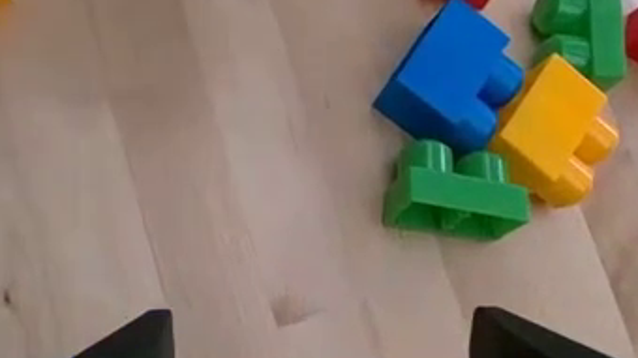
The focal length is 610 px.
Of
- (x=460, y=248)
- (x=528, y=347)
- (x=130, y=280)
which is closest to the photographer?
(x=528, y=347)

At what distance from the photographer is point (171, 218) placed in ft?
0.92

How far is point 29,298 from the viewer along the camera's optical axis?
0.826ft

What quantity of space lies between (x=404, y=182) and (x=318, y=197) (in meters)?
0.04

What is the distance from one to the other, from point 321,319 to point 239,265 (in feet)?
0.15

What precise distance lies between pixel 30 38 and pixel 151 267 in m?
0.12

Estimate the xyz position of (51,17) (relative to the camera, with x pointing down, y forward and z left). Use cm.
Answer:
(-7.8, 29.3, 12.9)

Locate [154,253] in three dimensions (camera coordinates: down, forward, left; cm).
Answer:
(3.4, 27.4, 7.5)

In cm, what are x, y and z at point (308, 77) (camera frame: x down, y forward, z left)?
(-5.2, 32.5, 0.6)

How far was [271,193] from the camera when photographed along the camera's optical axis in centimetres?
30.0

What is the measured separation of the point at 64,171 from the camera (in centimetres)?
27.3

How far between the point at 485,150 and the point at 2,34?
243mm

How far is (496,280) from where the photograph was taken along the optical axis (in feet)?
1.06

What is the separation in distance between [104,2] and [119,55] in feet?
0.10

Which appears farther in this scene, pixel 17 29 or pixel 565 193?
pixel 565 193

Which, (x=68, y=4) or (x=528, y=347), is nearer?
(x=528, y=347)

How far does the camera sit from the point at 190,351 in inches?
10.46

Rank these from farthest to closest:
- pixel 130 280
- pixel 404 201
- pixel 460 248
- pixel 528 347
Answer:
pixel 460 248 → pixel 404 201 → pixel 130 280 → pixel 528 347

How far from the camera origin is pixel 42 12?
11.52 inches

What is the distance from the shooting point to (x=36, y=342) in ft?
0.81

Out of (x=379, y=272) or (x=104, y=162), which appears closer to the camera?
(x=104, y=162)

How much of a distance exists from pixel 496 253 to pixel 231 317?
14.5cm

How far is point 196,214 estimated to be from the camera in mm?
285
